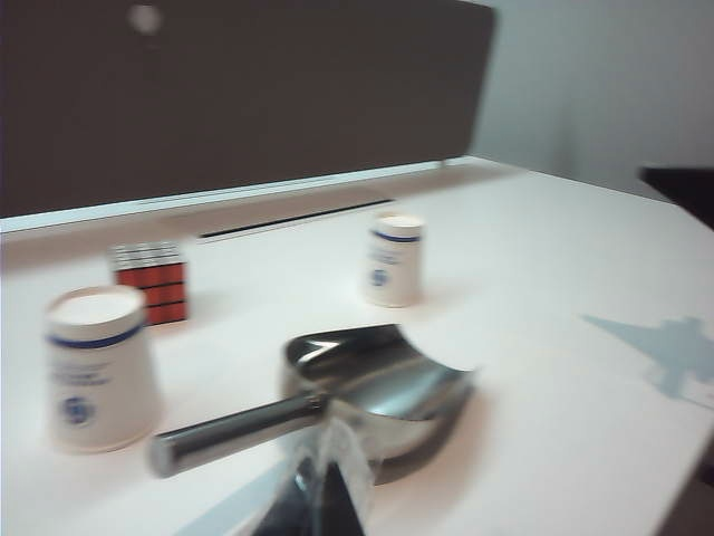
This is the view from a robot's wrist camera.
Question: Say whether the shiny metal scoop at x=368, y=391 is less than 70 centimeters from the pincer tips.
Answer: Yep.

